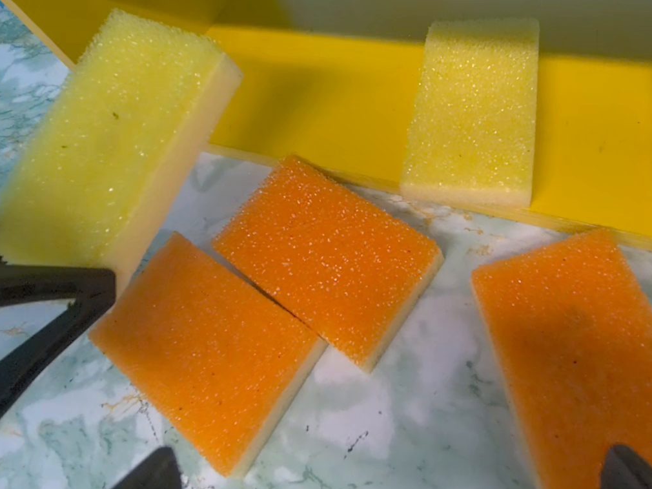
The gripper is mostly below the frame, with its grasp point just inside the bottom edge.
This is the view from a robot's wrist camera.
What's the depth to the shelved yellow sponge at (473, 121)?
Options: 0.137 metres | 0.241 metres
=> 0.241 metres
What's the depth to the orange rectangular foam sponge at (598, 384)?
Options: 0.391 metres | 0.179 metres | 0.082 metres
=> 0.179 metres
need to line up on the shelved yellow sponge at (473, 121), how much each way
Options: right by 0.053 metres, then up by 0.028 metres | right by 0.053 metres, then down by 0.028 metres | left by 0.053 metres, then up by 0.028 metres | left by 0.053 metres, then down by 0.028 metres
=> right by 0.053 metres, then up by 0.028 metres
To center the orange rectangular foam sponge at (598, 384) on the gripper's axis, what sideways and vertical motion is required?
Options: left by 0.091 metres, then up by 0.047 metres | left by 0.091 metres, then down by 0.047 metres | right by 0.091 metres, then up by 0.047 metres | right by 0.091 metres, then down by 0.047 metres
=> right by 0.091 metres, then down by 0.047 metres
